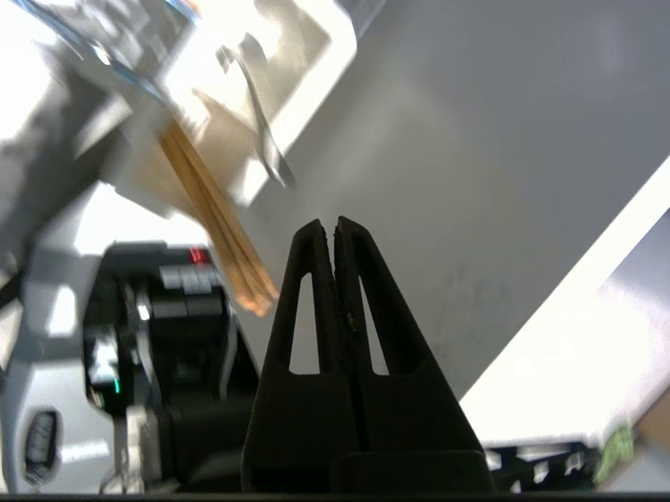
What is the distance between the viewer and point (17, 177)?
741mm

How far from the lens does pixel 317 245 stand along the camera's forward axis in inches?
4.95

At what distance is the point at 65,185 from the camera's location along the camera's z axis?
30.59 inches

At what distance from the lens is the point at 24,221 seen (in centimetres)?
77.8

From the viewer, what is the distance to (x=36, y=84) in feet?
2.249
